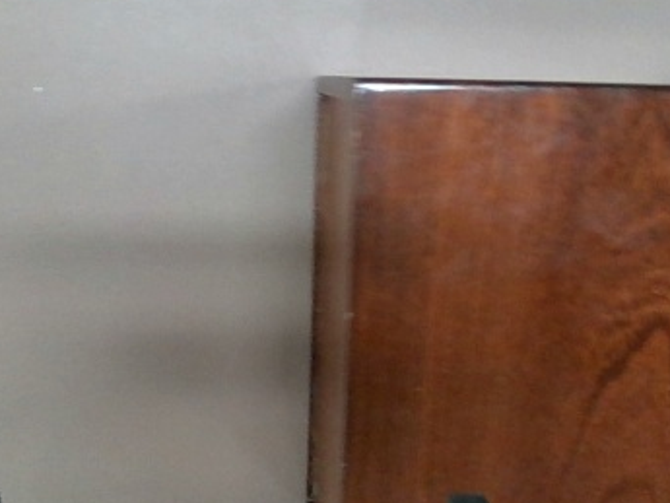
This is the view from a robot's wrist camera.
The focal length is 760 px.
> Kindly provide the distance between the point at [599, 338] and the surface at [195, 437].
33.7 cm
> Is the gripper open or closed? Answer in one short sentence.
I can't tell, because not enough of the gripper can be seen in this photo.
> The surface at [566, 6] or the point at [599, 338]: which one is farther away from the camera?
the surface at [566, 6]
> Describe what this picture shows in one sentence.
The picture shows the upper corner of a glossy reddish-brown wooden panel or piece of furniture next to a plain pale grey surface.
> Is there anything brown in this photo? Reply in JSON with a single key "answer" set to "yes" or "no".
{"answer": "yes"}
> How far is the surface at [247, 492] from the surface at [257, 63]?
33.9 cm
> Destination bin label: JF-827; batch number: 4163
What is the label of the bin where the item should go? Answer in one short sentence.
The item should go in the bin labelled JF-827.
